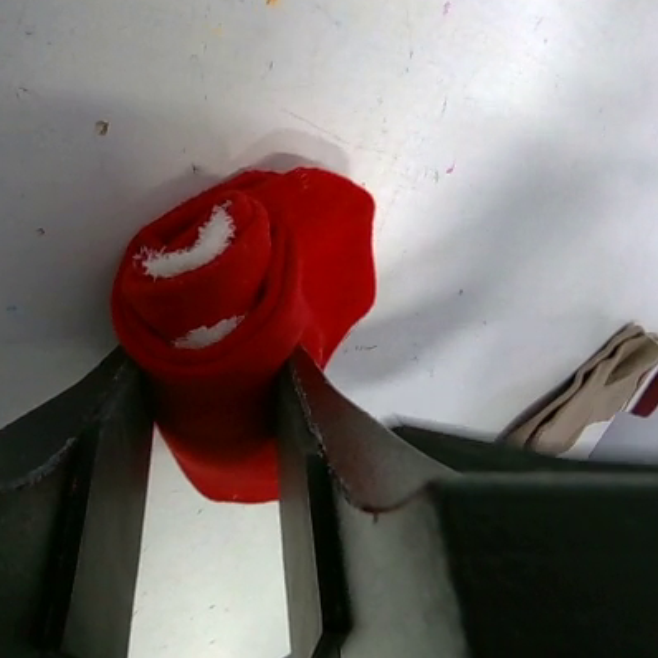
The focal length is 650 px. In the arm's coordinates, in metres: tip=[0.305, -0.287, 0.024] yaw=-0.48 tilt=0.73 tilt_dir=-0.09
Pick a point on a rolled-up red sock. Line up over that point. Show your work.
Rolled-up red sock: at (253, 273)
Going straight down, the gripper lands at: (216, 347)
Offset right in the picture ≈ 0.000 m
Offset up in the picture ≈ 0.029 m
Picture right, in the arm's axes = (cos(yaw), sin(yaw)) = (cos(-0.48), sin(-0.48)) = (0.887, -0.462)
Picture up, in the arm's axes = (-sin(yaw), cos(yaw)) = (0.462, 0.887)
Move = offset right * picture right + offset up * picture up = 0.000 * (0.887, -0.462) + 0.029 * (0.462, 0.887) = (0.013, 0.026) m
Goal = tip + move = (0.305, -0.287) + (0.013, 0.026) = (0.318, -0.261) m
Distance to move = sqrt(0.013^2 + 0.026^2) = 0.029 m
Lined up to begin with (within 0.02 m)? 0.029 >= 0.02, so no
